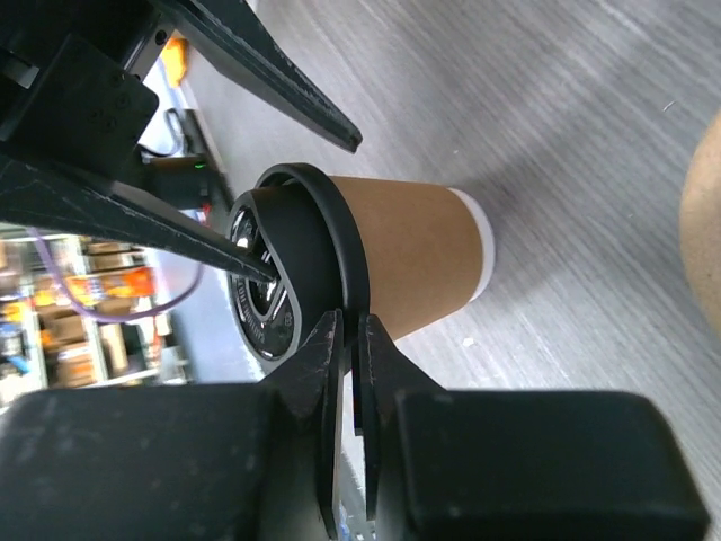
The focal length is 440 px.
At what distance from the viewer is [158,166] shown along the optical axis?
1.598ft

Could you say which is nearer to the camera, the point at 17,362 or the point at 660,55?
the point at 660,55

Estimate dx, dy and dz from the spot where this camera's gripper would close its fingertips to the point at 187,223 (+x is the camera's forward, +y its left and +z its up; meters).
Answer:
(0.001, 0.057, 0.034)

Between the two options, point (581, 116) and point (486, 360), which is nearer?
point (581, 116)

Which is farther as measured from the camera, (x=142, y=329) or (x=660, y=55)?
(x=142, y=329)

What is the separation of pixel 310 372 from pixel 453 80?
0.17m

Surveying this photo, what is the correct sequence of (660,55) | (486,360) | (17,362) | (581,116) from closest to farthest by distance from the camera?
(660,55)
(581,116)
(486,360)
(17,362)

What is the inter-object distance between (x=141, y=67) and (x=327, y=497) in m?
0.17

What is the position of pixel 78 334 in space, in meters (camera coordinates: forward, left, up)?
(3.436, 2.232, -0.504)

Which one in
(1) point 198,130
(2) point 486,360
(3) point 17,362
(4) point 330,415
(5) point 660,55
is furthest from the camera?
(3) point 17,362

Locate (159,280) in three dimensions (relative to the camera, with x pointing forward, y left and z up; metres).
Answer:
(0.930, 0.429, -0.021)

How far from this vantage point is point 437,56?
0.706 feet

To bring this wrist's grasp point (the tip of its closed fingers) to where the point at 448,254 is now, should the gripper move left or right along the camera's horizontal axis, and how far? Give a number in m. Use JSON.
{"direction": "right", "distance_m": 0.039}

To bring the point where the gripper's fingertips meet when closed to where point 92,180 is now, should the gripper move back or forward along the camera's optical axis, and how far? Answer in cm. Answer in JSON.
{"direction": "back", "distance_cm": 1.8}

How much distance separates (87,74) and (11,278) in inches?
164.36

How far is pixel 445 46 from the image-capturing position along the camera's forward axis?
21.0 cm

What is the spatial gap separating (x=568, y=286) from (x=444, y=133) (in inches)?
3.76

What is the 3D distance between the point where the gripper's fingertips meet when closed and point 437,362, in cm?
11.7

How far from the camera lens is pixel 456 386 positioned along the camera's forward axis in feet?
0.79

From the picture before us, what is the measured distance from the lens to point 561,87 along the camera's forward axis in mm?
168

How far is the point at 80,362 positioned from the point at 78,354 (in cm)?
6.5

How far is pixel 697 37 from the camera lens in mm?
132

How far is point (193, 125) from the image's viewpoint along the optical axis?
546mm

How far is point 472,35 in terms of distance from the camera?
197mm

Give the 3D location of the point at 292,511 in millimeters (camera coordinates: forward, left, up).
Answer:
(59, 9, -32)

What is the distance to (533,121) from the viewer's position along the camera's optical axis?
18.0cm

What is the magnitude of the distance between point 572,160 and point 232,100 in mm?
370
